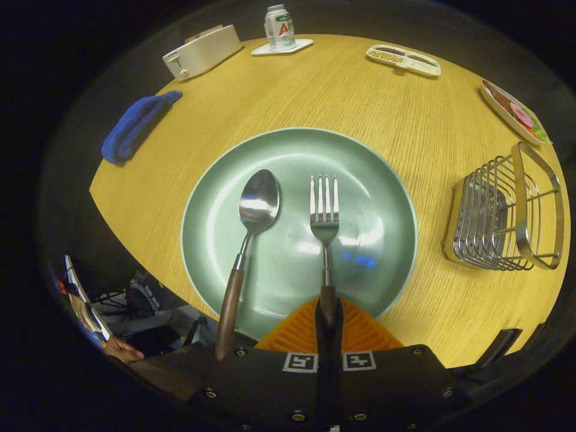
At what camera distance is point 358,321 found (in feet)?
0.32

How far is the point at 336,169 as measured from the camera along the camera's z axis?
178 mm

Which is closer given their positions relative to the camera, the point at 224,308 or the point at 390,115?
the point at 224,308

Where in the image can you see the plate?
[374,198]

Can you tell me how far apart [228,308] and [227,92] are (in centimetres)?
36.1

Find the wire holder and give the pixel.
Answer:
(506,210)

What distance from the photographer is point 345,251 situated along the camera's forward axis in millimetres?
157

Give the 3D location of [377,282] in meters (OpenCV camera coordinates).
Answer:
(0.069, 0.062, 0.137)

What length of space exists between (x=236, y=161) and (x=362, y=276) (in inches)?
6.81

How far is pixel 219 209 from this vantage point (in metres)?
0.19

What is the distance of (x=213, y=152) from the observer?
231mm

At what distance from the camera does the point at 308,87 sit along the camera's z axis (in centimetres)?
23.3

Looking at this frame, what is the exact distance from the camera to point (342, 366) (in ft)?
0.17

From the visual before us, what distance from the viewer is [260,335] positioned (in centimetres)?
13.3

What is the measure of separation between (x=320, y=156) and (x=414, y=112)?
0.523ft

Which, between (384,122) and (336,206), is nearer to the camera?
(336,206)

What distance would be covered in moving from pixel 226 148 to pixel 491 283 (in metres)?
0.36

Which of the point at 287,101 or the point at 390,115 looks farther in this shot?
the point at 287,101

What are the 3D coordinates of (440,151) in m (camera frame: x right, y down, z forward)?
(0.168, -0.090, 0.164)
